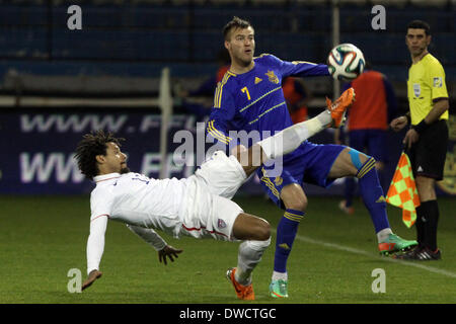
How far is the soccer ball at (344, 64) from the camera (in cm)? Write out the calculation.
Opposite edges: (327, 62), (365, 62)
True size ≈ 26.3 cm
Size in pixels = 365 − 327 = 38 px
Focal length ≈ 1910 px
Depth = focal length × true size ÷ size in pixels = 1910 × 26.3 ÷ 38 = 1321.9 cm
